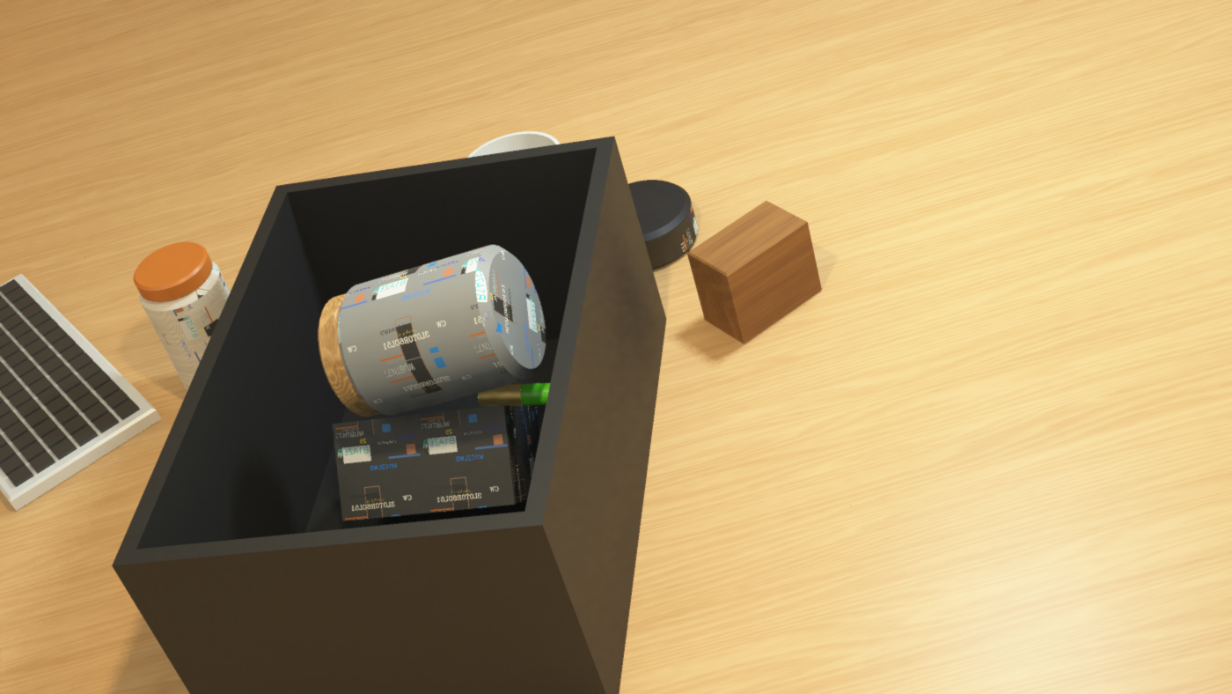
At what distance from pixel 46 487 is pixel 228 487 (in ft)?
0.950

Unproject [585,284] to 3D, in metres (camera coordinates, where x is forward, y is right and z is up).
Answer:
(1.105, -0.019, 0.040)

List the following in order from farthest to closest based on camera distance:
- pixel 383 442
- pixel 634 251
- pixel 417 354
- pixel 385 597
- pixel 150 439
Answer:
1. pixel 150 439
2. pixel 634 251
3. pixel 383 442
4. pixel 417 354
5. pixel 385 597

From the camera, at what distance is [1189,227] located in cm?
127.2

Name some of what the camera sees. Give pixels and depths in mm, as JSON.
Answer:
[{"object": "box", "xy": [436, 461], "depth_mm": 1153}, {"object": "block", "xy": [755, 271], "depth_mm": 1266}]

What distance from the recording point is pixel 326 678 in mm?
1053

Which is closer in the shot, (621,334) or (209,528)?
(209,528)

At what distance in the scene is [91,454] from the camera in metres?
1.364

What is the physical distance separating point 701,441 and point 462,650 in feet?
0.897

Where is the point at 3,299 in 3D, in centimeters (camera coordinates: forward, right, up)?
(155.9, -54.9, 4.2)

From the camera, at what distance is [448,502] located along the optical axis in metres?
1.151

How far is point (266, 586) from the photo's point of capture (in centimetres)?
100.2

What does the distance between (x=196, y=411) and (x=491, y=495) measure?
19.7 cm

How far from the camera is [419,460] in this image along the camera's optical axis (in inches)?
45.49

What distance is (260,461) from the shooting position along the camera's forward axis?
1.184m

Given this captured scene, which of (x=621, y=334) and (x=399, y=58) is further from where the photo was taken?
(x=399, y=58)

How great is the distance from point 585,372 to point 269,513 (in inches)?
10.44

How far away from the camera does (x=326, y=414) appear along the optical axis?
1.304 meters
